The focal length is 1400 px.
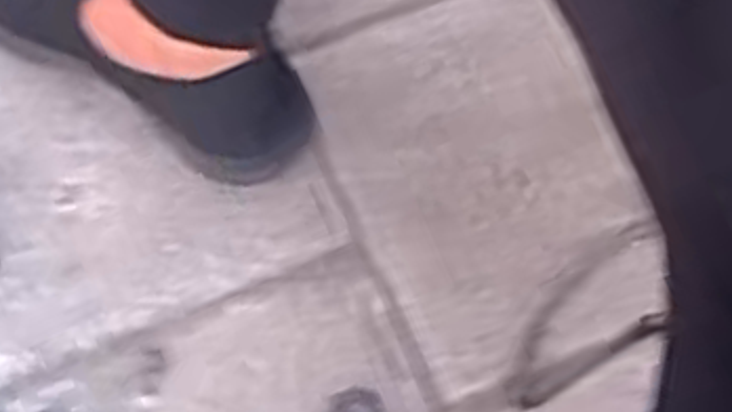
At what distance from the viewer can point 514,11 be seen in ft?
3.035

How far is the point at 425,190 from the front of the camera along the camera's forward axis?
89.0 centimetres

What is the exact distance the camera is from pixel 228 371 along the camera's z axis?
0.841 meters

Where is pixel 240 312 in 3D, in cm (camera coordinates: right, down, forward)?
(-7.6, 6.5, 85.3)

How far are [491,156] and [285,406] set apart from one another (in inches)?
8.10

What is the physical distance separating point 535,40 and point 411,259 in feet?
0.546

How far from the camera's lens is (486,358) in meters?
0.859

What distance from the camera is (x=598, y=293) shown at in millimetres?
879

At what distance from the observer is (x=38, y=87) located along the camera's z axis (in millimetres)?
888

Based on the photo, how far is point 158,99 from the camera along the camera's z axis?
0.890m

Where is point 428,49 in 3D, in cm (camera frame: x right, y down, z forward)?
(3.9, -10.1, 91.8)

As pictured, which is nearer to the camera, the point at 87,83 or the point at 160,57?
the point at 160,57

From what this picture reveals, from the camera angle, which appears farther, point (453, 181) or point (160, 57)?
point (453, 181)

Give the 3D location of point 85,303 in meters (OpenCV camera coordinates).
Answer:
(-0.171, 0.060, 0.848)

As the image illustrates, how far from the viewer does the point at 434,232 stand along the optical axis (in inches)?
34.72

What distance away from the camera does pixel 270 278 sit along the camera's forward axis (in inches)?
33.93

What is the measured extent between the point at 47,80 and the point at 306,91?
0.167 metres

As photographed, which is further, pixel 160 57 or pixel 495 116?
pixel 495 116

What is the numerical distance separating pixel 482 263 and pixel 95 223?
241 mm

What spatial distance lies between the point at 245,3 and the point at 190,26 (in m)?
0.049

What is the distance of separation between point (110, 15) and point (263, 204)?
157 millimetres
